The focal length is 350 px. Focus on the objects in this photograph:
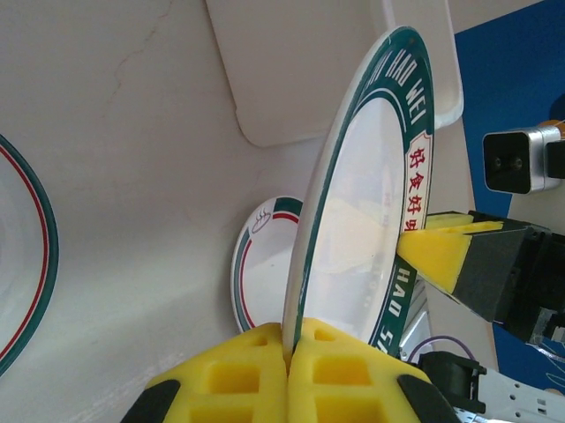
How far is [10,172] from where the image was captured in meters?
0.19

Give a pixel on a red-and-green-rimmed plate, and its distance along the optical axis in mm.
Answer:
[257,265], 362 mm

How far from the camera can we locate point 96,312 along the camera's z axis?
0.771 feet

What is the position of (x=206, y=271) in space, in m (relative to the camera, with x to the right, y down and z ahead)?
(-0.069, 0.055, 0.311)

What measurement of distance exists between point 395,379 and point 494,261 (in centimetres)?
16.5

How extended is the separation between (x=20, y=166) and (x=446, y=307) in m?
0.79

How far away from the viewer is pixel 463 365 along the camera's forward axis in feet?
1.47

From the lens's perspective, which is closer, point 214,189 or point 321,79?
point 321,79

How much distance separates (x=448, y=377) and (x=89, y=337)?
0.42m

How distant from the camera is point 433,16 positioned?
39.5 centimetres

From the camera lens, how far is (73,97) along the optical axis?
0.24 m

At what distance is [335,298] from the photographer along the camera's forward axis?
0.17 metres

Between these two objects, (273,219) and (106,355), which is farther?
(273,219)

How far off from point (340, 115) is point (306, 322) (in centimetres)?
5.3

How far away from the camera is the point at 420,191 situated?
0.21 metres

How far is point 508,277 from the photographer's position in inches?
7.77

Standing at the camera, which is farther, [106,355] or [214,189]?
[214,189]

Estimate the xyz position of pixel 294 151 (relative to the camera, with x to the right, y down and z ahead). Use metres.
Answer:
(0.014, -0.075, 0.437)
